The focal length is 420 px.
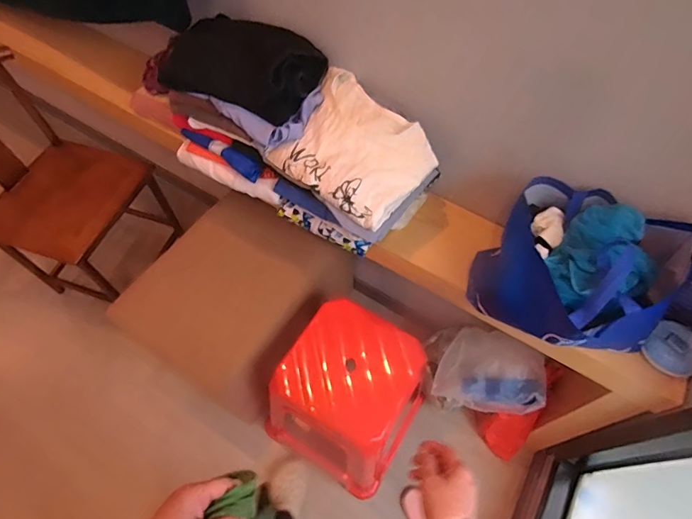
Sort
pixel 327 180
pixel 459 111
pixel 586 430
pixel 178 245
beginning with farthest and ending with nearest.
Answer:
pixel 178 245
pixel 586 430
pixel 459 111
pixel 327 180

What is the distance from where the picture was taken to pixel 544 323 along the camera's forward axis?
65.0cm

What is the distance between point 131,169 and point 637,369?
49.00 inches

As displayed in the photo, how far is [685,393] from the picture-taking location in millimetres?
681

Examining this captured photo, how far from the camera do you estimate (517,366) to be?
0.994 meters

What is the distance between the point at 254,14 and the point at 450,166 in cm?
45.8

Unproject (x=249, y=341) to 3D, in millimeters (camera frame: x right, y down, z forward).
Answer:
(-268, 228, 1184)

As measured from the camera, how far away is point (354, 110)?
0.757 meters

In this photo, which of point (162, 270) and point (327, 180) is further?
point (162, 270)

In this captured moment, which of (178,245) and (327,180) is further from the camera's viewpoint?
(178,245)

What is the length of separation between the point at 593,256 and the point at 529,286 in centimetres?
10.5

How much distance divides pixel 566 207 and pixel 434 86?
1.090 ft

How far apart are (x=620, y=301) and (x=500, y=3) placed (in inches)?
20.43

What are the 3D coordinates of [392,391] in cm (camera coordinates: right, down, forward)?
(10.5, 29.7, 94.4)

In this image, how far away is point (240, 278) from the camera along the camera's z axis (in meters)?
1.162

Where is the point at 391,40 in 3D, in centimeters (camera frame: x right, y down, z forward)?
(8.2, -39.6, 76.2)

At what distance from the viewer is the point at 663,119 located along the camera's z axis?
62.2 centimetres

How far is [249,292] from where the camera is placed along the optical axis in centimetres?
117.4

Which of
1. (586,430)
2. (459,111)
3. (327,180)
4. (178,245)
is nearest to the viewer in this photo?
(327,180)

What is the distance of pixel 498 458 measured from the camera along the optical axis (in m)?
1.107

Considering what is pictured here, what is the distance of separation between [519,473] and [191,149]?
111.9 centimetres

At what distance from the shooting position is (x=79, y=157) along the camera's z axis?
3.932 ft
